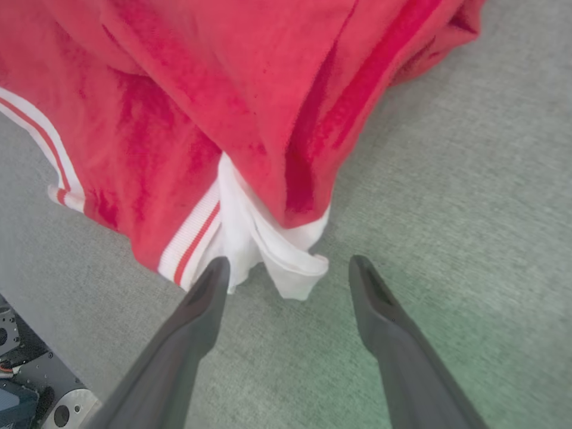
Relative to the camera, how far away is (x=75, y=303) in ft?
0.526

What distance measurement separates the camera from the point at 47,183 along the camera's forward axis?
0.181 m

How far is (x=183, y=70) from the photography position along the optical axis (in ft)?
0.360

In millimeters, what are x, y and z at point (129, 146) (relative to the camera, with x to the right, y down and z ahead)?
(-76, -33, 141)

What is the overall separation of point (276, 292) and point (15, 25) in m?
0.216

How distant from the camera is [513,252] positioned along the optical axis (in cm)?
11.6

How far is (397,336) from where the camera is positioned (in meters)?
0.073

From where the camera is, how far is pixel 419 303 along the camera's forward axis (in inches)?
4.76

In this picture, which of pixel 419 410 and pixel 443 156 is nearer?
pixel 419 410

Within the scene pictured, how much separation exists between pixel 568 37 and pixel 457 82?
5.5cm

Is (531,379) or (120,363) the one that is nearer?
(531,379)

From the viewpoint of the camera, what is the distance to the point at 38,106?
0.165 metres

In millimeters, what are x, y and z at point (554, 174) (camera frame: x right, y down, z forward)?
(109, -16, 118)

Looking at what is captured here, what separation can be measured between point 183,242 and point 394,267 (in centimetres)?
8.9

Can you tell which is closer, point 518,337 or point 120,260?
point 518,337

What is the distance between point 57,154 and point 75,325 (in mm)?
94

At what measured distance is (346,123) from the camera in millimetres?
99
